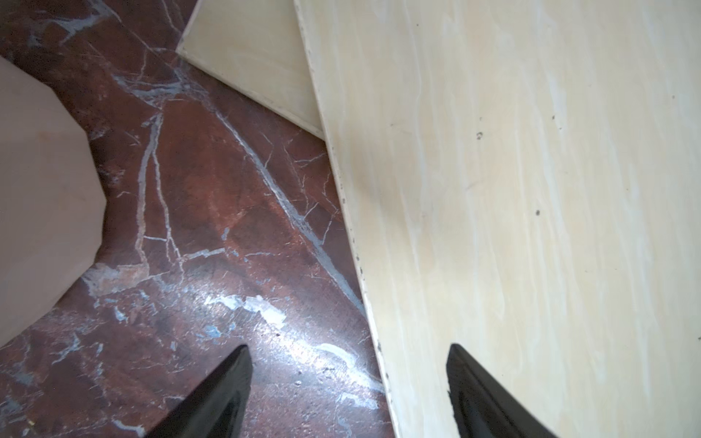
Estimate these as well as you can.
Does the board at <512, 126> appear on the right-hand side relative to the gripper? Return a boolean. True
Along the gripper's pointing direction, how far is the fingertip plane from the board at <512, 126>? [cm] 9.1 cm.
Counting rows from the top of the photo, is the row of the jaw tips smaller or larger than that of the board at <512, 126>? Larger.
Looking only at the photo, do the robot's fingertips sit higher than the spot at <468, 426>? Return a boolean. True.
